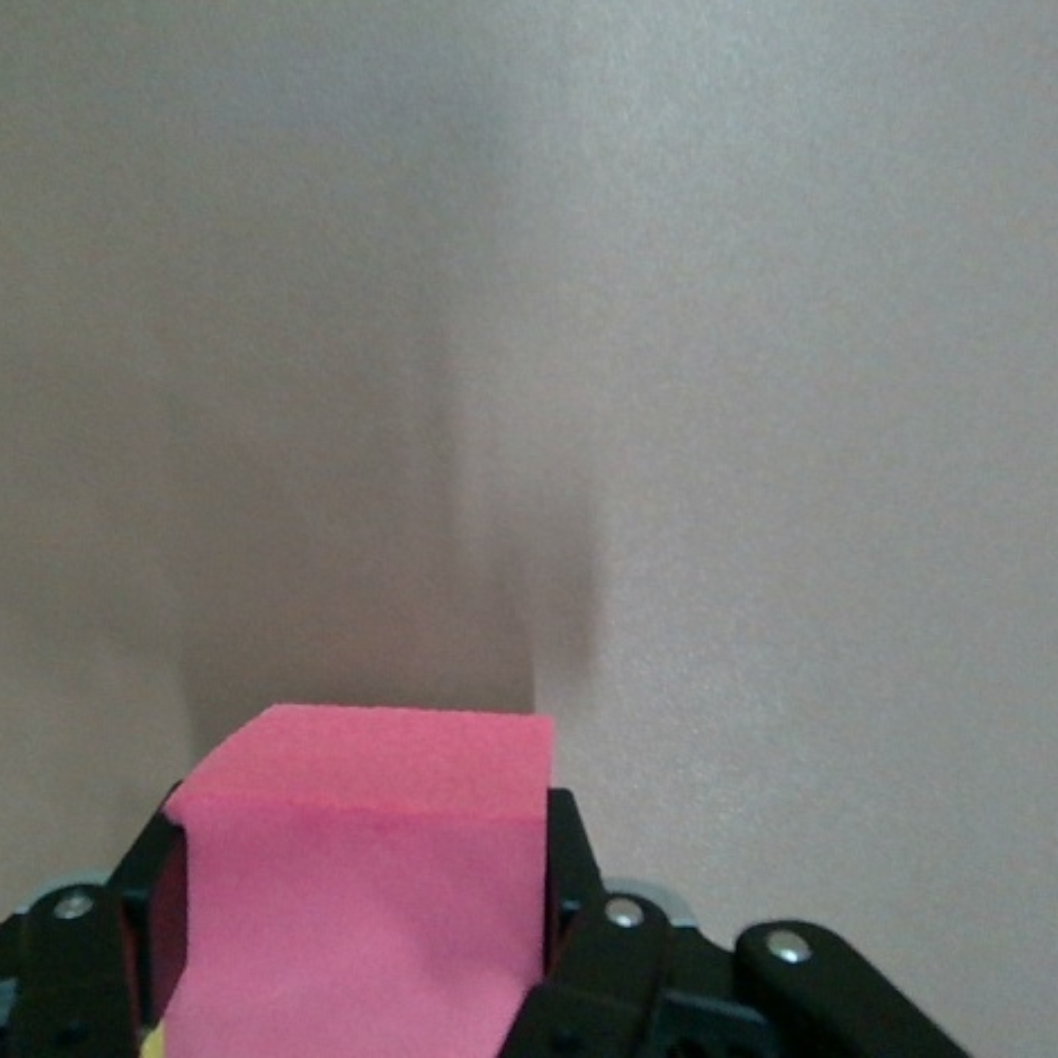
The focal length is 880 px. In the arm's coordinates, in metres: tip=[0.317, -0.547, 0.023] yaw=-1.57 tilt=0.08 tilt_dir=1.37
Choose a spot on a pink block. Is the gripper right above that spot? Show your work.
Pink block: pixel (368, 843)
Spot straight below the gripper: (373, 857)
Gap right in the image ≈ 0.004 m
Gap up in the image ≈ 0.017 m
Image right, in the arm's axes = (cos(yaw), sin(yaw)) = (cos(-1.57), sin(-1.57)) = (0.001, -1.000)
Image up, in the arm's axes = (-sin(yaw), cos(yaw)) = (1.000, 0.001)
Move = gap right * image right + gap up * image up = 0.004 * (0.001, -1.000) + 0.017 * (1.000, 0.001) = (0.017, -0.004) m
Goal = tip + move = (0.317, -0.547) + (0.017, -0.004) = (0.334, -0.551) m
Length of the move = sqrt(0.017^2 + (-0.004)^2) = 0.017 m
Lined up (within 0.02 m)? 0.017 < 0.02, so yes
